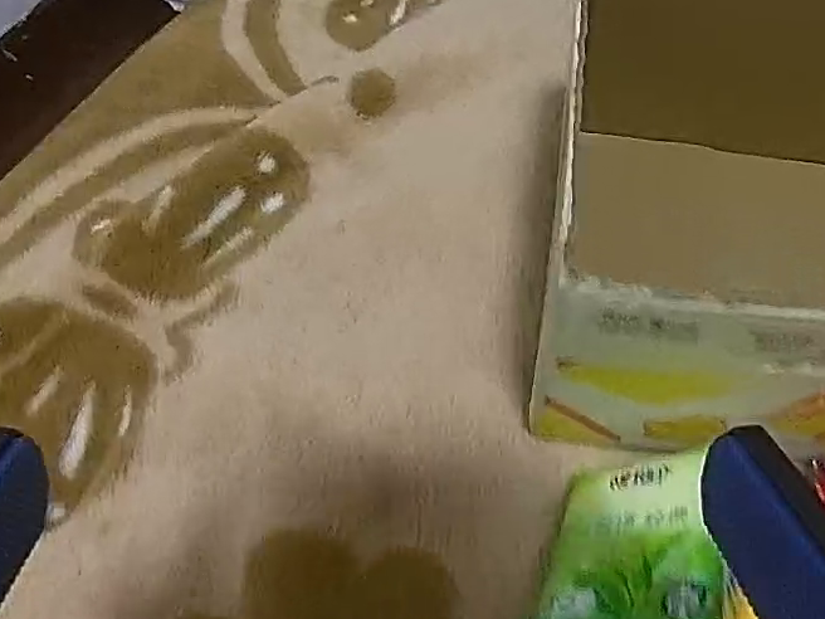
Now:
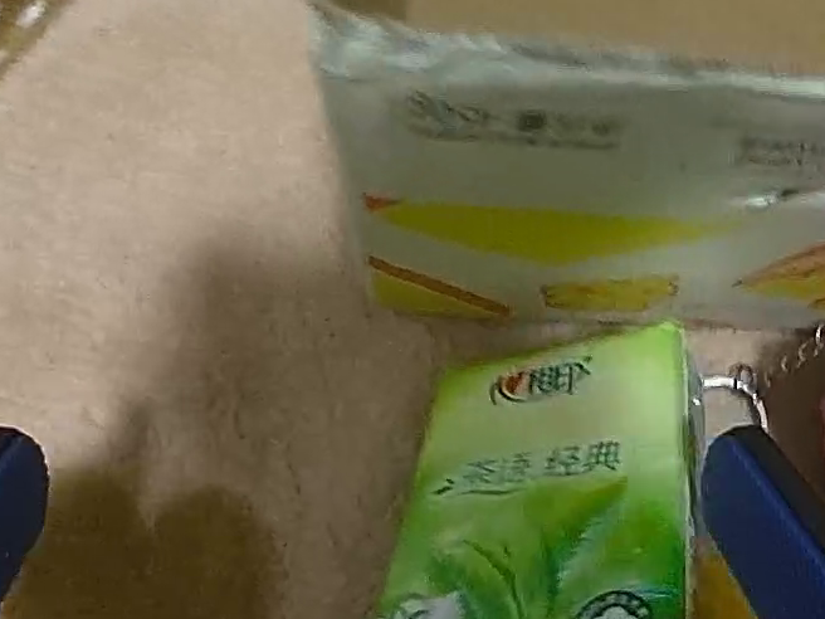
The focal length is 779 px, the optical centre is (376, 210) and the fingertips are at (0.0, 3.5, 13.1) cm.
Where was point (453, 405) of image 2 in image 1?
[584, 491]
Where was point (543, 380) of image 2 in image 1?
[643, 476]
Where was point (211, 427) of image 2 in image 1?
[414, 507]
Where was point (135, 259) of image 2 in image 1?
[365, 391]
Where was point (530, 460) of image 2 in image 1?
[635, 518]
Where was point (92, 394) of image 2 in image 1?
[329, 481]
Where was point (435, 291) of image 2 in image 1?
[579, 423]
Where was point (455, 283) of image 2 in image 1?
[594, 418]
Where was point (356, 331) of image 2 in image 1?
[519, 448]
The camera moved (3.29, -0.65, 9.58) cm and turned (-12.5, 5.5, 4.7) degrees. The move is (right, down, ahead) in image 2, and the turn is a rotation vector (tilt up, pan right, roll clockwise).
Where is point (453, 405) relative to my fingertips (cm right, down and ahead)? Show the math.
Same point in image 1: (584, 491)
Lens distortion: too large to triangulate
Estimated depth ≈ 15.0 cm
Right of the camera = (x - centre x) × depth / focal length = (453 - 376) × 15.0 / 779 = 1.5 cm
Down from the camera = (y - centre y) × depth / focal length = (405 - 210) × 15.0 / 779 = 3.8 cm
Offset = (right, down, depth) - fingertips = (1.5, 3.8, 15.0) - (0.0, 3.5, 13.1) = (1.5, 0.3, 1.9) cm
Between the fingers? no
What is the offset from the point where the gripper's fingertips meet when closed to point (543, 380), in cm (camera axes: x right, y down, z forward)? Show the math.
Same point in image 1: (643, 476)
Lens distortion: too large to triangulate
Estimated depth ≈ 14.2 cm
Right of the camera ≈ 3.2 cm
Down from the camera ≈ 3.2 cm
Offset = (right, down, depth) - fingertips = (3.2, 3.2, 14.2) - (0.0, 3.5, 13.1) = (3.2, -0.3, 1.1) cm
Between the fingers? maybe
